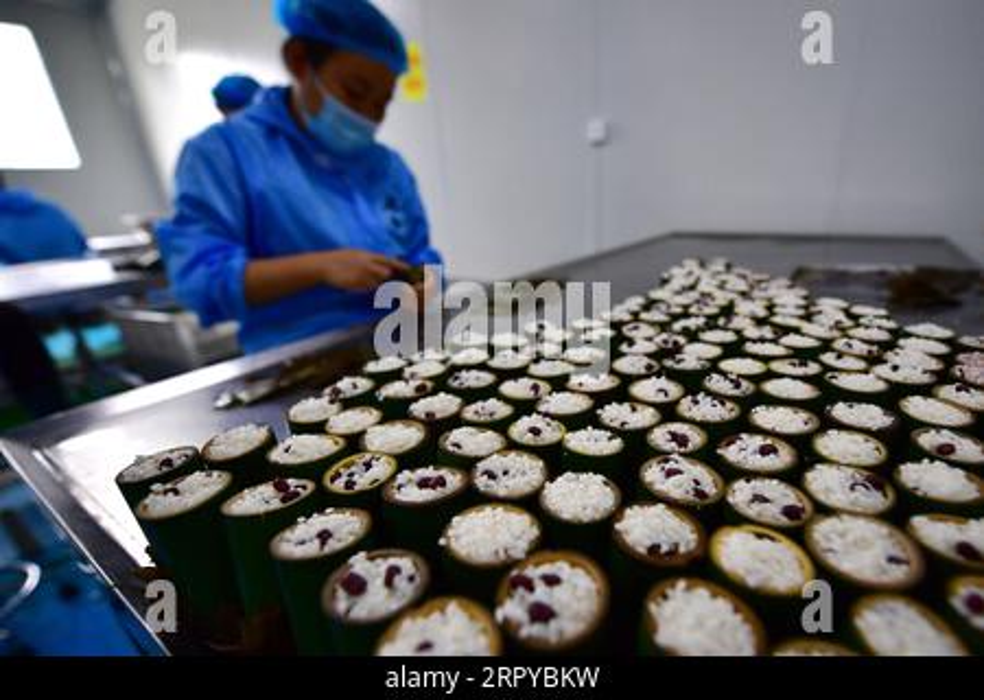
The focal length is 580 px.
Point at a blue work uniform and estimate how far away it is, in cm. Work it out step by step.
Pixel: (280, 219)
Opposite edges: (158, 230), (423, 208)
Size in pixels = sqrt((423 - 158)^2 + (230 - 208)^2) = 266 px
Real size ≈ 47.0 cm
Distance = focal length * real size / size in pixels = 580 * 47.0 / 266 = 102.5 cm
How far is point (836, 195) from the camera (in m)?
1.425
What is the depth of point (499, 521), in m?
0.525
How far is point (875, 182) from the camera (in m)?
1.371
